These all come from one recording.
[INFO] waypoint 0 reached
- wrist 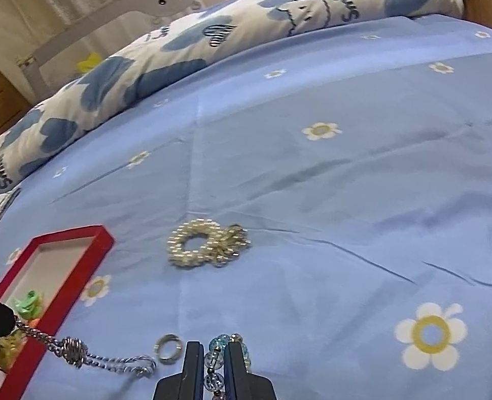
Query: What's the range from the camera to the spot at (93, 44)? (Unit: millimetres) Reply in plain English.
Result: Its depth is about 1454 mm.
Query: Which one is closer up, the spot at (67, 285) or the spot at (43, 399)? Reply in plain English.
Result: It looks like the spot at (43, 399) is nearer.
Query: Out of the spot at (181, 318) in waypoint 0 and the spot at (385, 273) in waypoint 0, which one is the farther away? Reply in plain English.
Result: The spot at (181, 318) in waypoint 0 lies farther out.
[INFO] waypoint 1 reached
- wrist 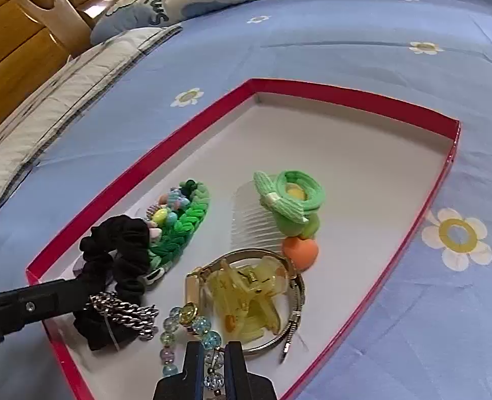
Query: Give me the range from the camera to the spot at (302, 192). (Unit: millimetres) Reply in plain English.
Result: Its depth is about 186 mm.
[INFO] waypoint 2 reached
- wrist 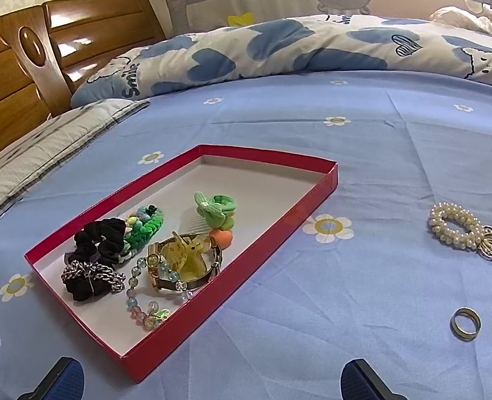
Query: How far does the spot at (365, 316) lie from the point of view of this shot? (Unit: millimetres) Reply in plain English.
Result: Its depth is about 187 mm.
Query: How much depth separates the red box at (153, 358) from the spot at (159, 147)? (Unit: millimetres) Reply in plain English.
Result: 384 mm behind.
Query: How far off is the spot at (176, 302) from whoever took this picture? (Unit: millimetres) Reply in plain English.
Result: 218 mm, roughly.
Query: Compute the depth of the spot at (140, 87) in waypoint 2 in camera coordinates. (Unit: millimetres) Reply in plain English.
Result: Close to 950 mm.
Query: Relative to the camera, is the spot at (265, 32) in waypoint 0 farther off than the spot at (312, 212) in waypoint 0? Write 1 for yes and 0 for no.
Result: 1
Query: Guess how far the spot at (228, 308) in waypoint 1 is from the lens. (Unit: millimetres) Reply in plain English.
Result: 140 mm, roughly.
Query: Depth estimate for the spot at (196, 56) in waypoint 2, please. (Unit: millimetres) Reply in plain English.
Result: 924 mm or so.
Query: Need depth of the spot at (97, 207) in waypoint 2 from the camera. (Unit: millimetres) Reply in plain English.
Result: 337 mm.
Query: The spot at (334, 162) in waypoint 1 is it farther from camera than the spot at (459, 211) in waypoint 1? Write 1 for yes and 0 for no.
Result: 1
